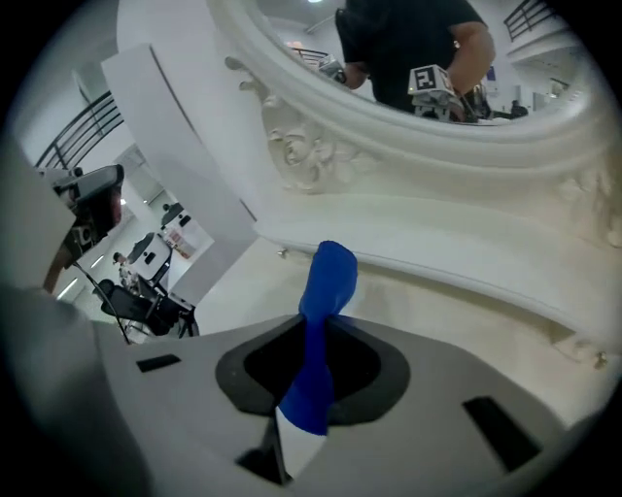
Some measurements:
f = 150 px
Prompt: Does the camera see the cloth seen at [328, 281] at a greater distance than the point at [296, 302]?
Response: Nope.

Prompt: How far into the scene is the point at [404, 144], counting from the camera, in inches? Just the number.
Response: 5.2

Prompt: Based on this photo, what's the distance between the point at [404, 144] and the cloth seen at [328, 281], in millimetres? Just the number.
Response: 171

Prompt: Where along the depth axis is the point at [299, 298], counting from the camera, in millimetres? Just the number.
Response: 263

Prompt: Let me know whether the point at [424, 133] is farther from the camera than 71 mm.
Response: Yep.

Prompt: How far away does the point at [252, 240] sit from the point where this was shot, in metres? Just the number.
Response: 0.840

